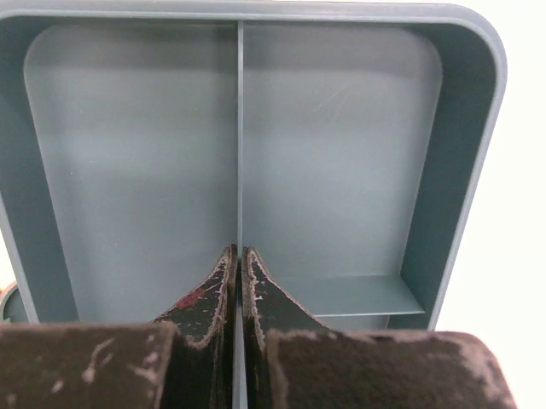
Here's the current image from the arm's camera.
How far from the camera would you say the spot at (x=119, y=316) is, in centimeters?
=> 16.3
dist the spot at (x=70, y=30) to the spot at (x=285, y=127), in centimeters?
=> 7.6
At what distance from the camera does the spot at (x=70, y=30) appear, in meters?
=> 0.111
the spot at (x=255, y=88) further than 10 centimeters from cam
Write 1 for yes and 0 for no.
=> 1
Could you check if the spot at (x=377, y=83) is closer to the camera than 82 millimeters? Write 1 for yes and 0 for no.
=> 0
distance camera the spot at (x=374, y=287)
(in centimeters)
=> 15.9
